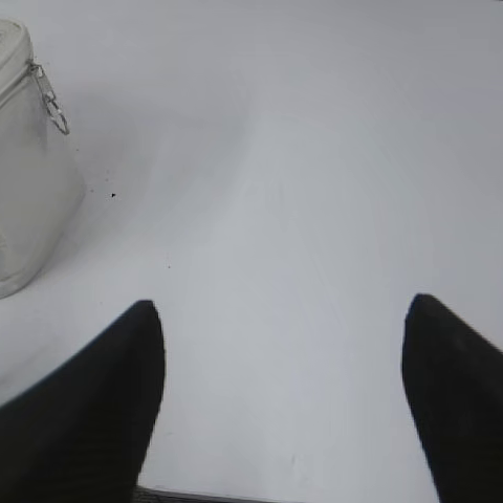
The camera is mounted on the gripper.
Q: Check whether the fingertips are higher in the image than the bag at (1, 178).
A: no
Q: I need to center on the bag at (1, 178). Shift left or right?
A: left
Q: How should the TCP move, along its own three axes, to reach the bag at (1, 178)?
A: left: 174 mm; down: 30 mm; forward: 215 mm
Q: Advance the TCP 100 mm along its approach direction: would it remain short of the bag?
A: yes
